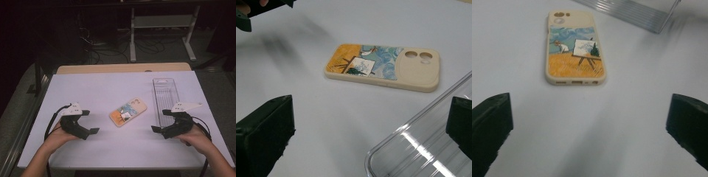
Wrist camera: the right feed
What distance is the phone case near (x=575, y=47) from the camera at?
Around 23.4 cm.
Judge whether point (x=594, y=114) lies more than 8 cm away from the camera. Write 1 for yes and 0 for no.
1
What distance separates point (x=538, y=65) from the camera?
Somewhere near 22.0 cm.
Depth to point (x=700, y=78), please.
Close to 25.7 cm.
